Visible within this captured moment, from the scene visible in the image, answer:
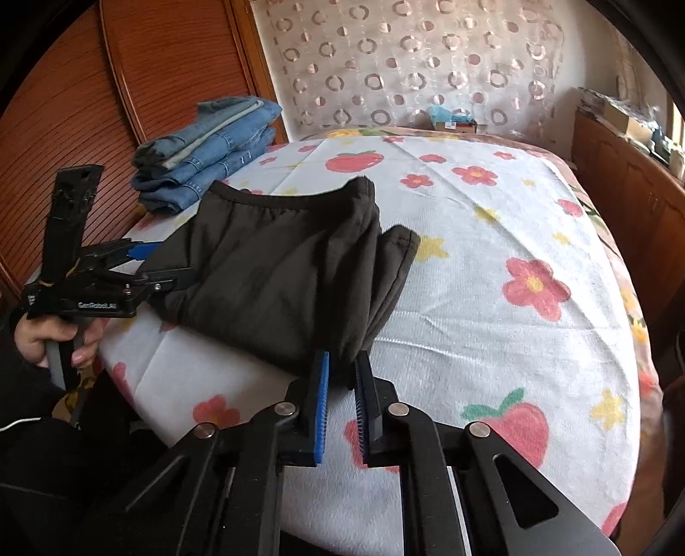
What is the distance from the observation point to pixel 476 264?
0.17 m

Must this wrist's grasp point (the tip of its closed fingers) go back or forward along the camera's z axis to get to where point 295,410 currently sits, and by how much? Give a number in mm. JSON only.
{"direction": "back", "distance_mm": 50}

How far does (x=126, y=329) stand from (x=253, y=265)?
6.17 inches

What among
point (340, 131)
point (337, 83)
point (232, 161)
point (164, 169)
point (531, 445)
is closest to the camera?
point (531, 445)

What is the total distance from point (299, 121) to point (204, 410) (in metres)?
2.45

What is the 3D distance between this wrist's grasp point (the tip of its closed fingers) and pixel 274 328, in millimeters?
50

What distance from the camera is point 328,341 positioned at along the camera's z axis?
141 mm

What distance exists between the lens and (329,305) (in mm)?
154

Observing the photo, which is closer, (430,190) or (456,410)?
(456,410)

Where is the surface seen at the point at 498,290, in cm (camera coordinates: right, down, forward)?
(10.1, -0.5, 15.2)

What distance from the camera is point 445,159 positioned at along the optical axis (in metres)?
0.29

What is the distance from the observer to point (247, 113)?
1.266ft

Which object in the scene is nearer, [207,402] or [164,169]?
[207,402]

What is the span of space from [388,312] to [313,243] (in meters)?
0.07

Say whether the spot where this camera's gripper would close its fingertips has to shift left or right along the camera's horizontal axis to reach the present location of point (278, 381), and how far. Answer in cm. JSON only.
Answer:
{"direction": "left", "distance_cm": 3.5}

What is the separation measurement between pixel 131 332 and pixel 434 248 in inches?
10.74

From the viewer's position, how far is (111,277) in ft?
0.53

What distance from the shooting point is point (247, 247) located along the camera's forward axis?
199mm

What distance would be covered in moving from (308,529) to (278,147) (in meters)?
0.56

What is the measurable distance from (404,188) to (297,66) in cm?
221.3

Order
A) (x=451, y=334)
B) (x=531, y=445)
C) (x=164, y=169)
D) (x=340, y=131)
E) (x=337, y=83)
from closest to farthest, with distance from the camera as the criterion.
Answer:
(x=531, y=445)
(x=451, y=334)
(x=164, y=169)
(x=340, y=131)
(x=337, y=83)

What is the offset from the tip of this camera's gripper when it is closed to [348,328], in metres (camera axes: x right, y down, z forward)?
(0.004, -0.021, 0.006)

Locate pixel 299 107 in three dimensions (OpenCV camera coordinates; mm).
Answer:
(-329, -1603, 1884)

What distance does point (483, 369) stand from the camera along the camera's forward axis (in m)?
0.12

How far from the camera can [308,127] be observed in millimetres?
2022

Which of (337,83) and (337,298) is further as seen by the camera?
(337,83)

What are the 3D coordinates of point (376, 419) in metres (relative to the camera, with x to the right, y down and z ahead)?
(0.012, 0.037, 0.077)
